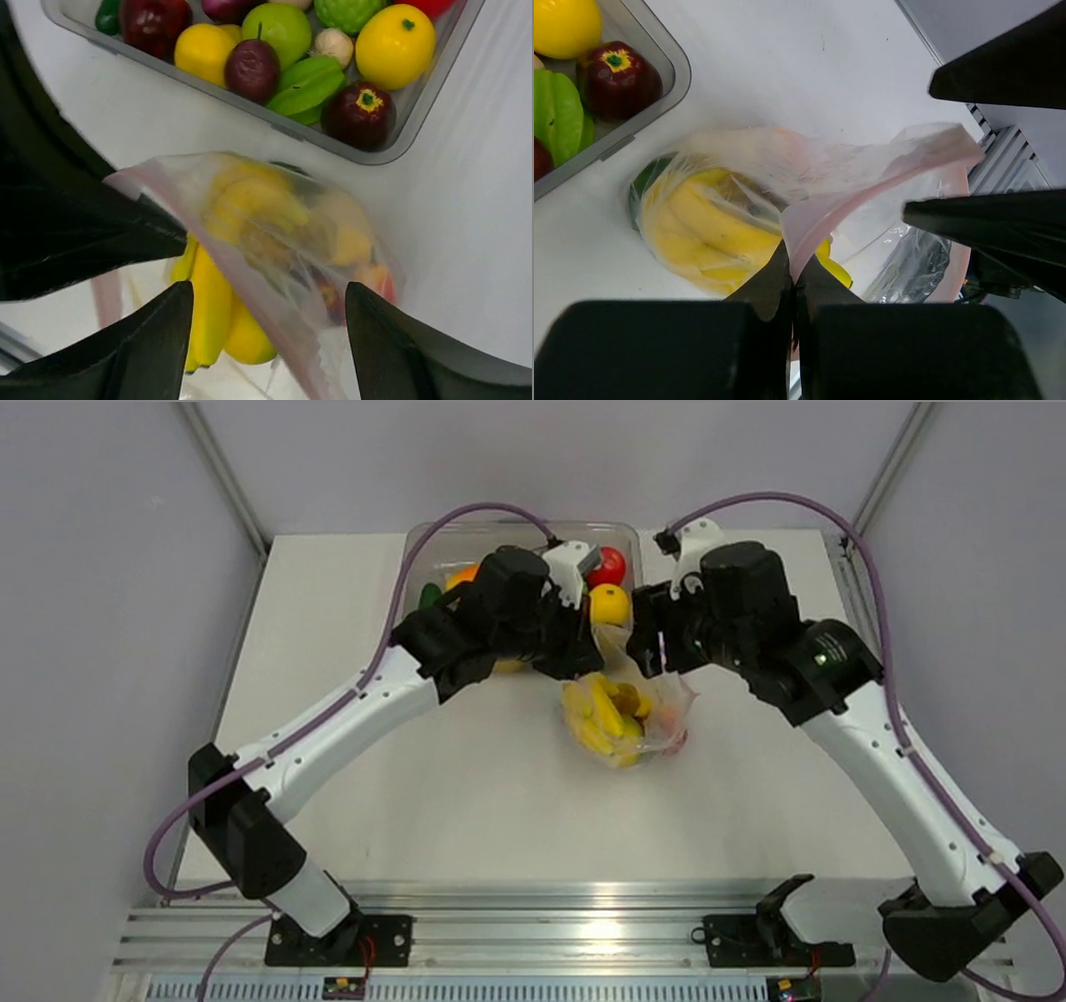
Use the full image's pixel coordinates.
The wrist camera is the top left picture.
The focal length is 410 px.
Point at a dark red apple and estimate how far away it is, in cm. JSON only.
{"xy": [360, 108], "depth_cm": 38.2}
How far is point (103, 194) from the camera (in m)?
0.152
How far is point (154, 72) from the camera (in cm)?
50.2
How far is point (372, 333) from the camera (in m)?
0.110
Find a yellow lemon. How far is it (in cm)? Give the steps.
Pixel: (393, 43)
Opposite edges: (369, 21), (422, 73)
Apparent span = √((422 − 369)² + (73 − 21)²) = 74 px
Physical span ≈ 7.7 cm
Distance = focal length × physical span ÷ apparent span = 410 × 7.7 ÷ 74 = 42.7 cm
